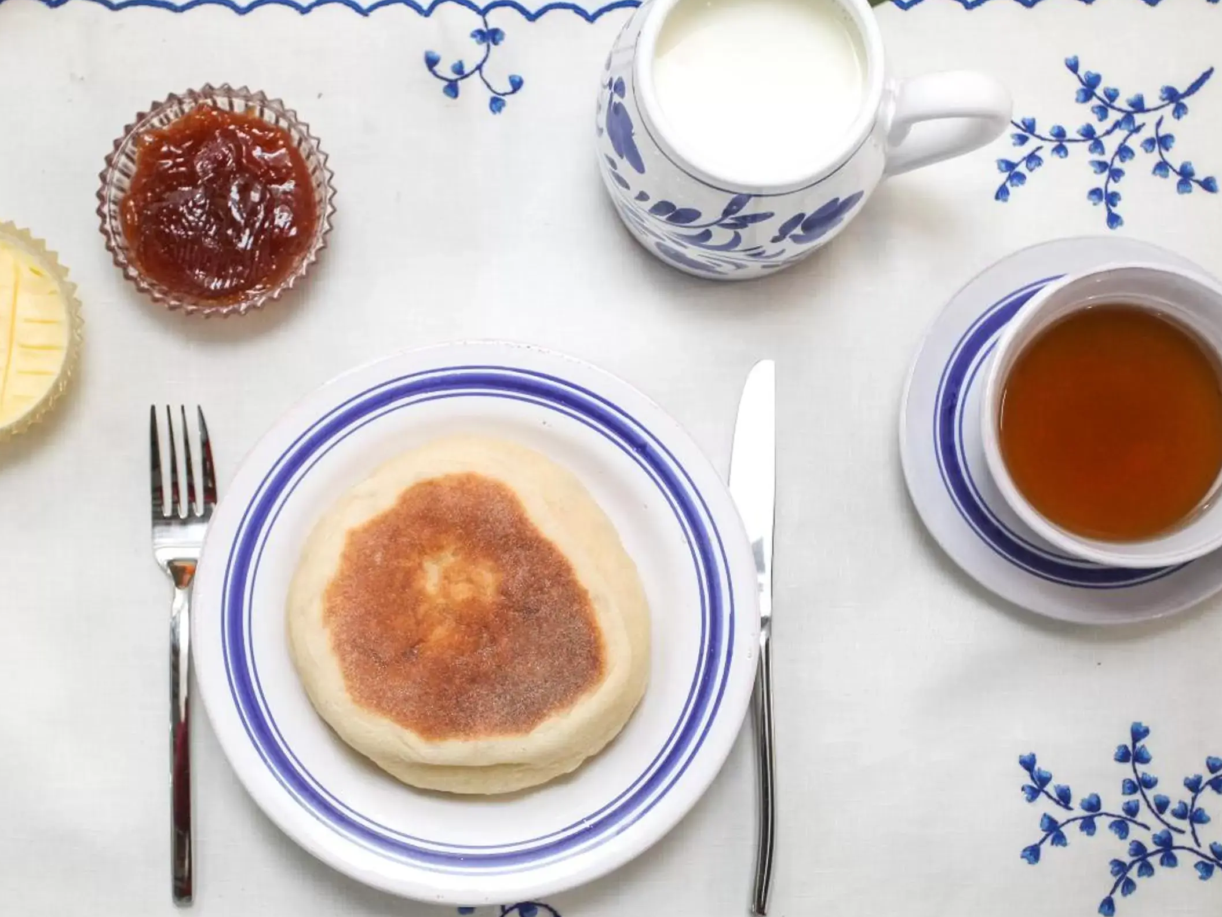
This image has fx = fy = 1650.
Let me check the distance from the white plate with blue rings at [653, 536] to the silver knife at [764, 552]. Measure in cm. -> Looks like 4 cm.
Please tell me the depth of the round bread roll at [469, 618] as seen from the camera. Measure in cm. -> Approximately 56 cm.
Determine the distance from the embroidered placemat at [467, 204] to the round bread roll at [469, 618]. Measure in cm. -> approx 16 cm
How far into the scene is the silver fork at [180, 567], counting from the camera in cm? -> Close to 59 cm.
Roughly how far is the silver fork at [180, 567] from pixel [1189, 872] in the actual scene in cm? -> About 38 cm, straight-line.
